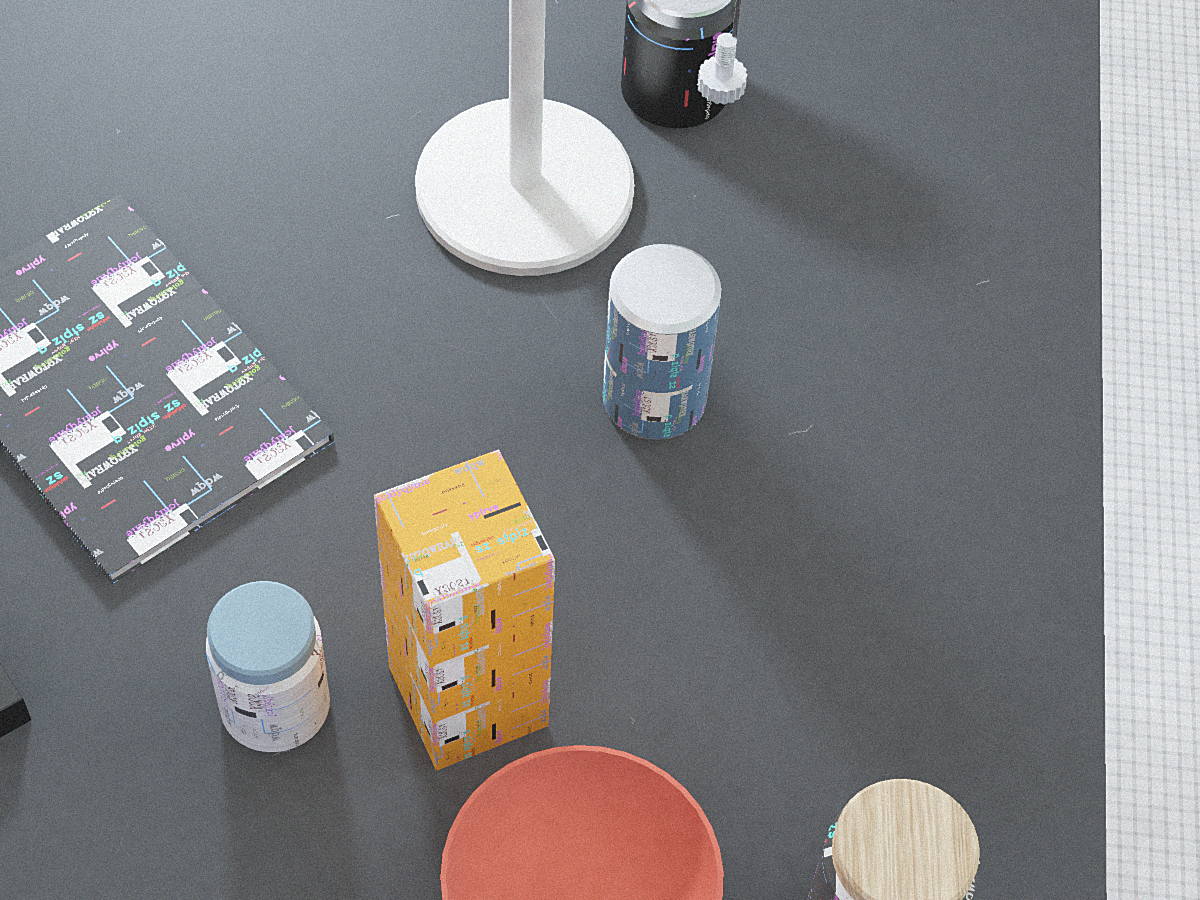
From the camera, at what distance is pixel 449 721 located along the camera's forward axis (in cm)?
125.6

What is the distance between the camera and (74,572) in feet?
4.472

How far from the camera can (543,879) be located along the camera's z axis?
126.5 centimetres

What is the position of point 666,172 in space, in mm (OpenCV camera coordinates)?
(45, -188, 1546)

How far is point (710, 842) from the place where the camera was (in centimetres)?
123.3

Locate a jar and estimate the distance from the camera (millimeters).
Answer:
[267, 666], 1224 millimeters

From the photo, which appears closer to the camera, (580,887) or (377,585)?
(580,887)

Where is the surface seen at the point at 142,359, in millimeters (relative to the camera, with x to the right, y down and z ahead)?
(-288, -57, 1434)

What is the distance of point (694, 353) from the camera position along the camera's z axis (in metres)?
1.355

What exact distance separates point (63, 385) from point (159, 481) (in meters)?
0.096

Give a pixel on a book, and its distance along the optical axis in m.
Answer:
[135,391], 1.421 m

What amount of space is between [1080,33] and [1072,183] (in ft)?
0.458

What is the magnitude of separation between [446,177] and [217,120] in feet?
0.554

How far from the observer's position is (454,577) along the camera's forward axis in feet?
3.765

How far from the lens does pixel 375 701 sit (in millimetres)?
1324

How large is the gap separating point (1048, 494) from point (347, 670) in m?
0.446

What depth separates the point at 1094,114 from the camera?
5.209 feet

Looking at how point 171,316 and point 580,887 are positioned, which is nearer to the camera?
point 580,887
